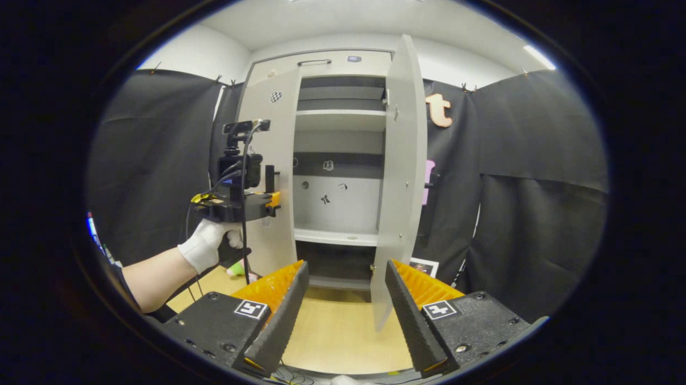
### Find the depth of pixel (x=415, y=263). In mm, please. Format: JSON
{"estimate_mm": 786}

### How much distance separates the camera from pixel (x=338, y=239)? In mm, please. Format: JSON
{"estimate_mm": 581}

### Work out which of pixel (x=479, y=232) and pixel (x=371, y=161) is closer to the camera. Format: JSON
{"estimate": "pixel (x=371, y=161)"}

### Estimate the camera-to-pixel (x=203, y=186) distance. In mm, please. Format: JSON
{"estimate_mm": 856}

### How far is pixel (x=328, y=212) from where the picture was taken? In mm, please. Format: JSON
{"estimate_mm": 861}

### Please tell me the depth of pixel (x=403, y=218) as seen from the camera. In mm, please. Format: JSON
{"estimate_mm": 274}

